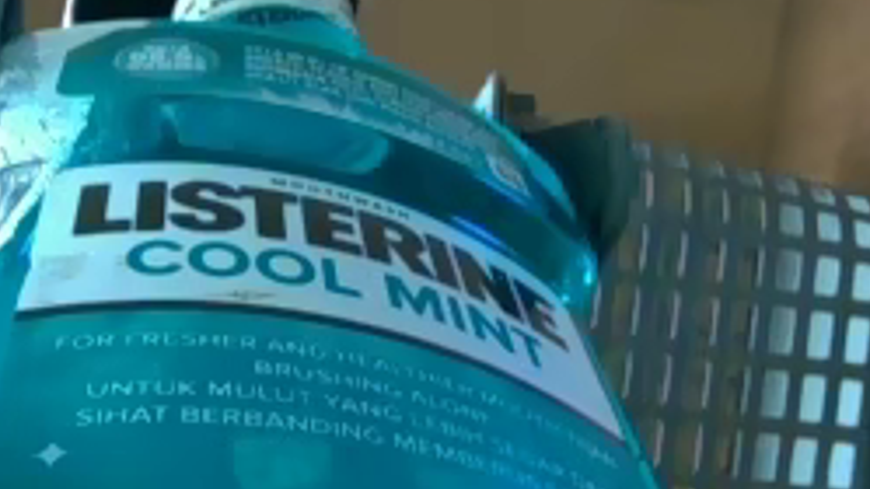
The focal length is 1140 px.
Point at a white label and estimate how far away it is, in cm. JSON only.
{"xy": [214, 235], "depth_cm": 9.2}
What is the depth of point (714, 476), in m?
0.651
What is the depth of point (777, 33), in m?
1.056
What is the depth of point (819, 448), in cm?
64.6
